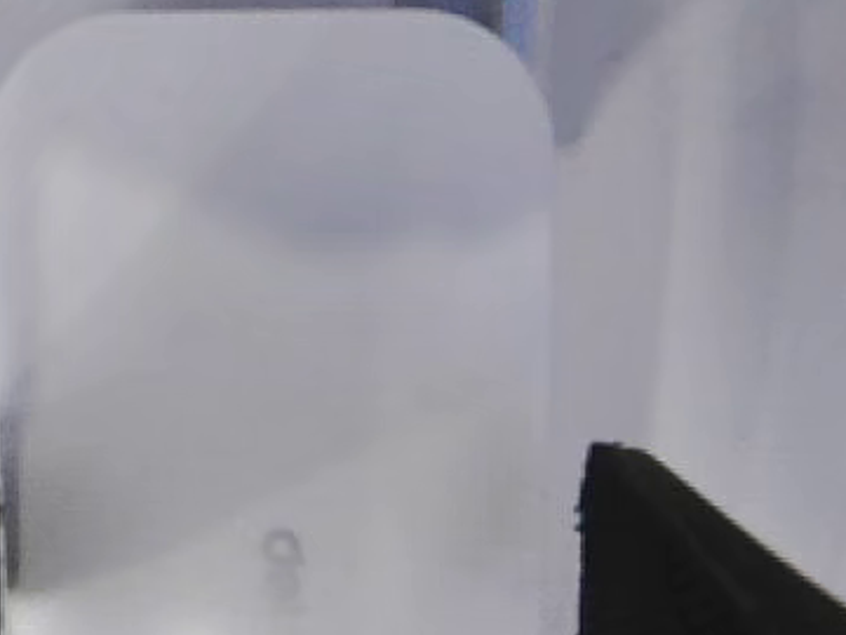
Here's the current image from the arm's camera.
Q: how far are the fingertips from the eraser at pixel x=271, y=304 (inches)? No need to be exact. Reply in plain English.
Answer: The eraser at pixel x=271, y=304 is located 1in from the end effector's fingertips.
